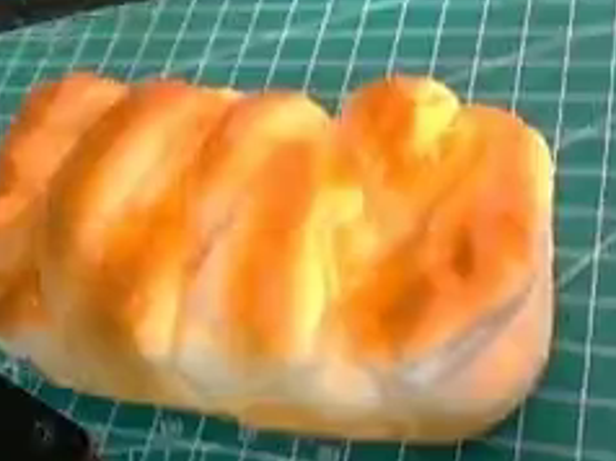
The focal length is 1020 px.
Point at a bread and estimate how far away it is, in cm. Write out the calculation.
Pixel: (257, 257)
Edge pixels: (255, 426), (260, 95)
Size in pixels = sqrt((260 - 255)^2 + (426 - 95)^2) = 331 px
Actual size ≈ 6.0 cm
Distance = focal length * actual size / size in pixels = 1020 * 6.0 / 331 = 18.5 cm
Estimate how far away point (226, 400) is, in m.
0.18
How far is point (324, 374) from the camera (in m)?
0.17
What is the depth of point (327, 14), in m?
0.26
